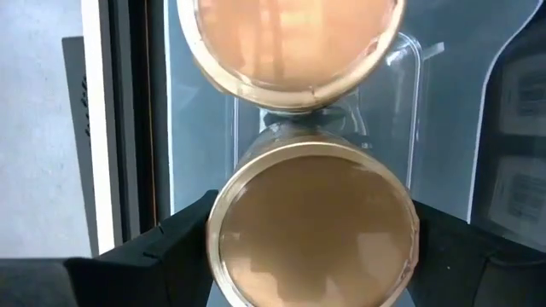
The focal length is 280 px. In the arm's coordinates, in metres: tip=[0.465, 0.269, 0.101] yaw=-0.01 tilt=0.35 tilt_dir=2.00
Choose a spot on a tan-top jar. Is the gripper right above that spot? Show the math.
Tan-top jar: pixel (311, 230)
Where the gripper would land: (301, 203)
Offset right in the picture ≈ 0.005 m
Offset up in the picture ≈ 0.000 m
Picture right, in the arm's axes = (cos(yaw), sin(yaw)) = (cos(-0.01), sin(-0.01)) = (1.000, -0.010)
Picture up, in the arm's axes = (-sin(yaw), cos(yaw)) = (0.010, 1.000)
Move = offset right × picture right + offset up × picture up = 0.005 × (1.000, -0.010) + 0.000 × (0.010, 1.000) = (0.005, 0.000) m
Goal = tip + move = (0.465, 0.269) + (0.005, 0.000) = (0.470, 0.269) m
Distance to move = √(0.005² + 0.000²) = 0.005 m
Lined up (within 0.02 m)? 0.005 < 0.02, so yes
